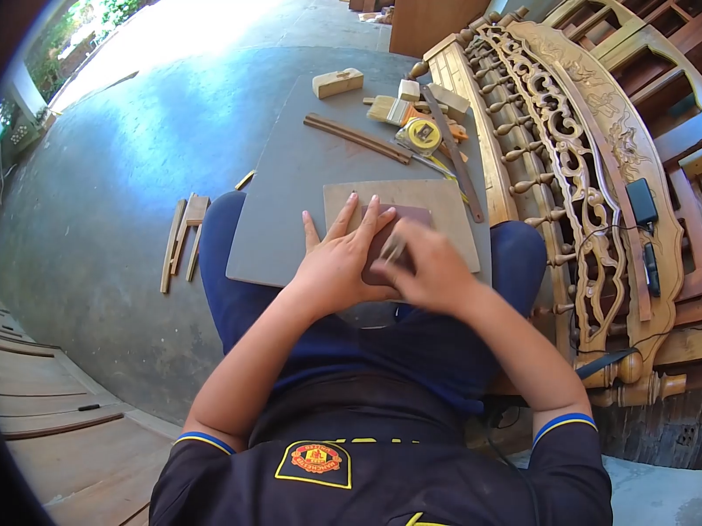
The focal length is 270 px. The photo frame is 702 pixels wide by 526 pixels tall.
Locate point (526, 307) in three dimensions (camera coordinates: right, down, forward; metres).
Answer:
(0.291, 0.075, 0.378)

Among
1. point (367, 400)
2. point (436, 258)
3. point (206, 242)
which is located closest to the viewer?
point (436, 258)

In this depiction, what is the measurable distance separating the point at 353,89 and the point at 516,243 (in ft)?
1.44

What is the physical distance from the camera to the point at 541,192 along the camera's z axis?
596 mm

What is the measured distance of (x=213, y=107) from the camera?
40.98 inches

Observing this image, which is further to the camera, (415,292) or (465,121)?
(465,121)

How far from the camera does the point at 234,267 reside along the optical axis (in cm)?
35.9

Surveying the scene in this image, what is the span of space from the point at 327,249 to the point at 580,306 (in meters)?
0.52

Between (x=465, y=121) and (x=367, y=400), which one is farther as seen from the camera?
(x=465, y=121)

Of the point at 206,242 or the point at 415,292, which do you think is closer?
the point at 415,292

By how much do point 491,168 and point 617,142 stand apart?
1.248ft

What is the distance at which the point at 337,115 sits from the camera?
0.45 m

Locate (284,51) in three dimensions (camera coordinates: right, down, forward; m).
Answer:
(-0.429, -1.227, 1.183)

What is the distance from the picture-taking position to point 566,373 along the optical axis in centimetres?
24.2

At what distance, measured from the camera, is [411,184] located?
39.8cm

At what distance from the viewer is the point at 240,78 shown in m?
1.10

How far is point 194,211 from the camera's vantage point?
2.732ft

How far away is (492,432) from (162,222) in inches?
55.31

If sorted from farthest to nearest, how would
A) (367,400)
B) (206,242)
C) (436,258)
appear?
(206,242), (367,400), (436,258)

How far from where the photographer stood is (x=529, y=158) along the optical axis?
0.63 meters

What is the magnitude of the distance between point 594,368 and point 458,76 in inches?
41.92

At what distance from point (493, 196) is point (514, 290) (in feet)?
1.17

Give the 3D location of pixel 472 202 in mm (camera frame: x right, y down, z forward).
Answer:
(203, -103, 415)
